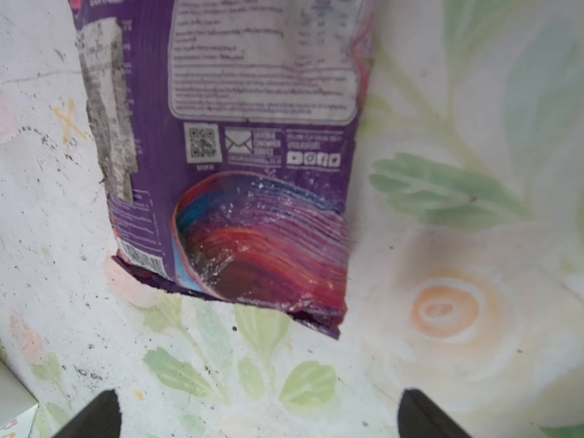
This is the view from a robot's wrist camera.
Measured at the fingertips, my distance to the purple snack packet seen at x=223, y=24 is 10.7 cm.
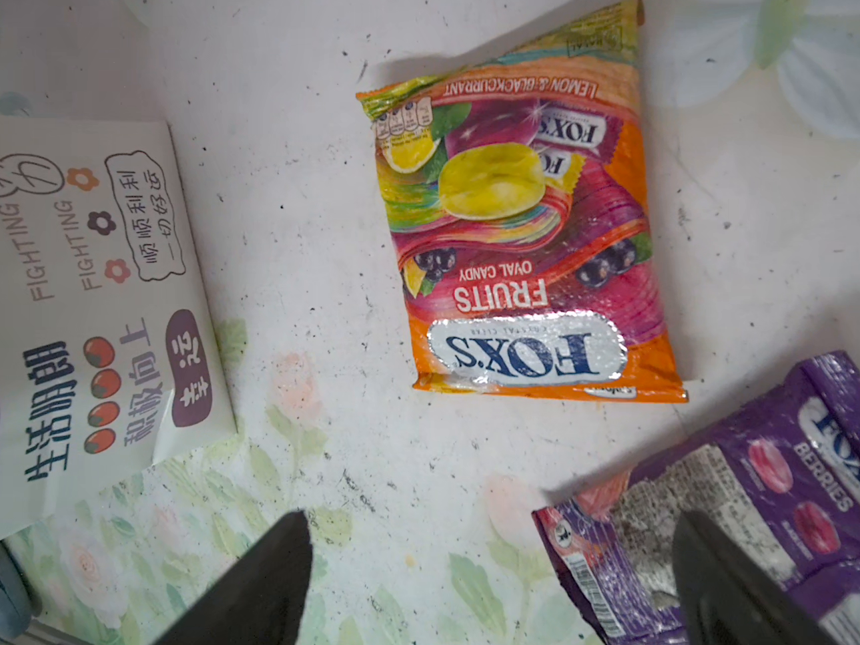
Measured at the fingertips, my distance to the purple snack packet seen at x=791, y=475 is 13.1 cm.
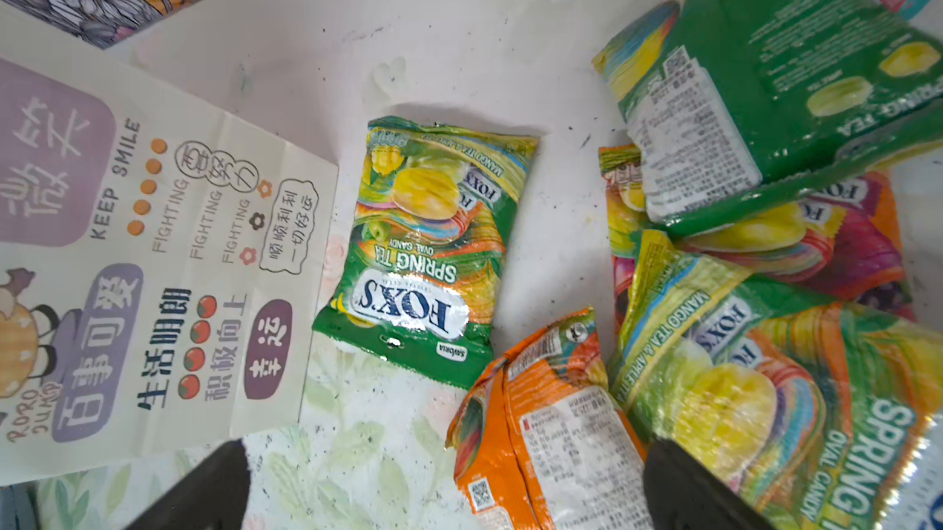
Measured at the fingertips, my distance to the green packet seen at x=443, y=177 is 20.0 cm.
